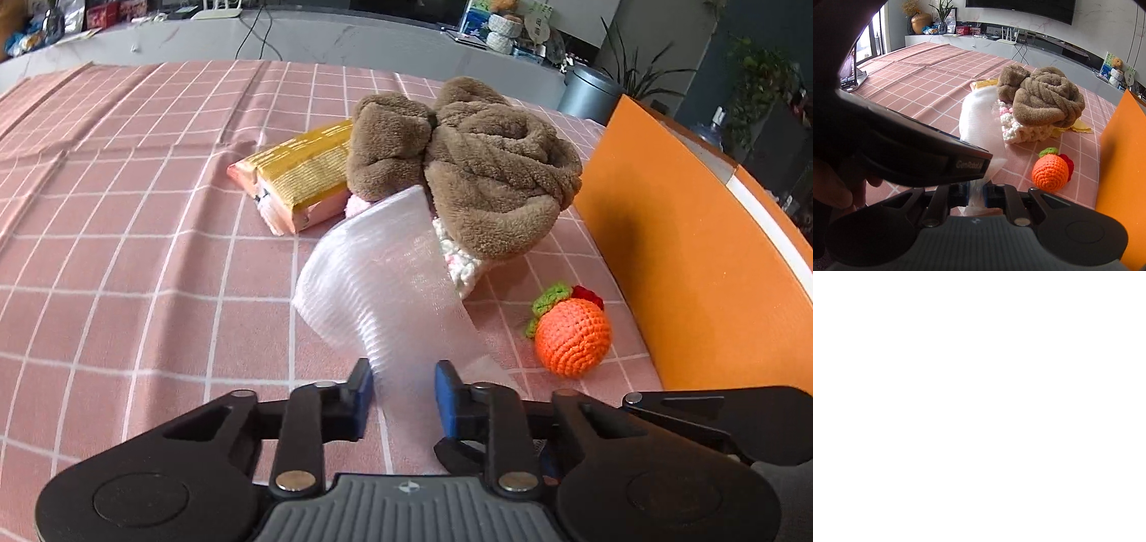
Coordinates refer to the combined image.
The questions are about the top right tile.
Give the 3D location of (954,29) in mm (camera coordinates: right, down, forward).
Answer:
(-289, -1442, 1660)

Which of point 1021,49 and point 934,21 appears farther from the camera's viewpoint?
point 934,21

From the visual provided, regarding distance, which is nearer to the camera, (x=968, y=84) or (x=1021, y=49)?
(x=968, y=84)

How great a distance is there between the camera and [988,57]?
520 millimetres

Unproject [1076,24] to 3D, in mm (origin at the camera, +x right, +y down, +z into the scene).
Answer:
(973, -1136, 955)

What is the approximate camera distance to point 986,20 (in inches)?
56.84

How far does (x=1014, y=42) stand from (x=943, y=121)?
4.990 ft

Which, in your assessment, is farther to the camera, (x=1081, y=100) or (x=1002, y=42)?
(x=1002, y=42)

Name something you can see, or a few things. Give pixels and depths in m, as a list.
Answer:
- stand (861, 78): 0.347 m
- yellow cloth (1081, 127): 0.248 m

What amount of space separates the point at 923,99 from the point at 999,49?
1417 millimetres

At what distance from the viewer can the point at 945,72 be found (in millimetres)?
378

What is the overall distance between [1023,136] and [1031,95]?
5.5 centimetres

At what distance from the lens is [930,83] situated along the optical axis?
0.333 m

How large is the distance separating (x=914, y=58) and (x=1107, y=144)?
623 millimetres

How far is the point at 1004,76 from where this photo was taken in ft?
0.680

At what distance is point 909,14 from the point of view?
62.42 inches

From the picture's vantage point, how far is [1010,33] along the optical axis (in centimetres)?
136.8

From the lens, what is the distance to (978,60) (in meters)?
0.474
